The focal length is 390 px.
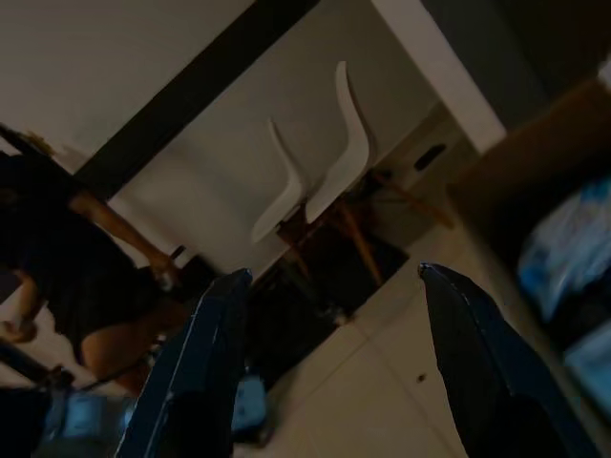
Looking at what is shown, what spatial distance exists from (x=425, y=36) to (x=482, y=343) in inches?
36.06

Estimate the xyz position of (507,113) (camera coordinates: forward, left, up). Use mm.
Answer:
(869, -454, 252)

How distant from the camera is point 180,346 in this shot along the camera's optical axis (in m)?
0.072

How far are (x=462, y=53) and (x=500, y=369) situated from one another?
920 mm

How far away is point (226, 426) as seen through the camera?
0.077 metres

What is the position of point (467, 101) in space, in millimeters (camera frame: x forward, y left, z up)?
(887, -371, 284)

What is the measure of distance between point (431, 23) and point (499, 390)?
36.21 inches

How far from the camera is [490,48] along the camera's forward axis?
846 mm

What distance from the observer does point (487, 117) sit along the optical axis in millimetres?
880

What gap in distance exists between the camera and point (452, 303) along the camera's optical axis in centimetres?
9.0

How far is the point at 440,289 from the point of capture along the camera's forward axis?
97 millimetres

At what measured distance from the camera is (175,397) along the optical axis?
63mm

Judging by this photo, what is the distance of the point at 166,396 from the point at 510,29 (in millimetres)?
1011

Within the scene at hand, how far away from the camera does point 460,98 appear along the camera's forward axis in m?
0.889

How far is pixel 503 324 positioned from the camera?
77 millimetres

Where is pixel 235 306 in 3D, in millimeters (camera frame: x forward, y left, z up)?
(90, 16, -19)

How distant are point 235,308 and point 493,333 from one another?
0.180 ft
